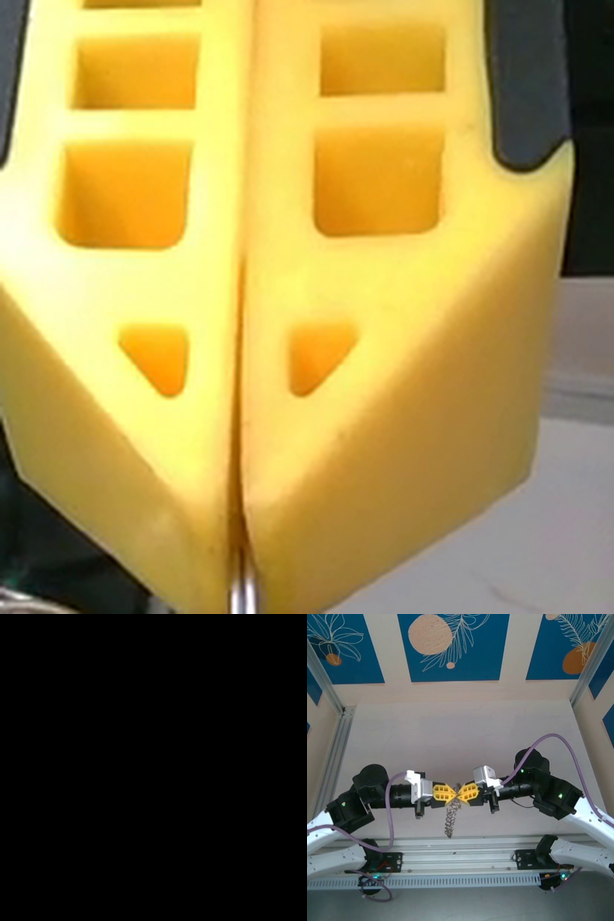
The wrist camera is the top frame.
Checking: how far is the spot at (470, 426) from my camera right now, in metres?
About 0.090 m.
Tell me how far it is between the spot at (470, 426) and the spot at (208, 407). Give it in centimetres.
About 2.2 cm.
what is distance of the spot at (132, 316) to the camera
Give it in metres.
About 0.084 m.
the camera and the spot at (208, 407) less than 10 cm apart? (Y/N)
Y.
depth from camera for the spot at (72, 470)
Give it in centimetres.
About 9.1 cm.
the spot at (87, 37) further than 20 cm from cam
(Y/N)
N.
